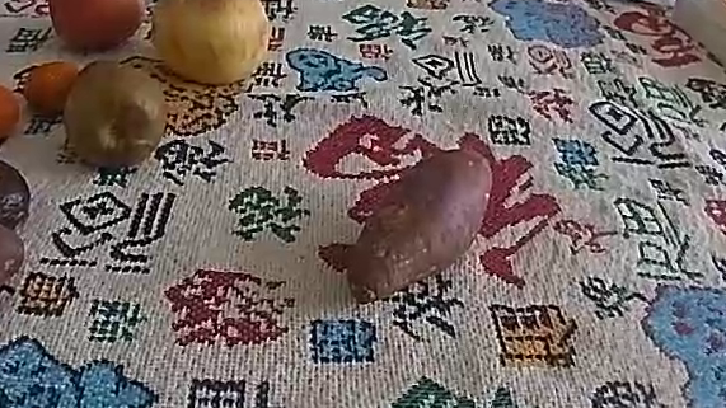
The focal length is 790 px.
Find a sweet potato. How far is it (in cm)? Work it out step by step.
Location: (426, 219)
Edges: (380, 198), (461, 257)
Apparent size = √((461 − 380)² + (257 − 198)²) = 100 px
Physical size ≈ 4.0 cm
Depth = focal length × physical size / apparent size = 790 × 4.0 / 100 = 31.6 cm
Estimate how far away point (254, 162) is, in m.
0.376
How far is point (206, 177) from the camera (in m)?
0.362
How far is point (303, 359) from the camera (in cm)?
27.9
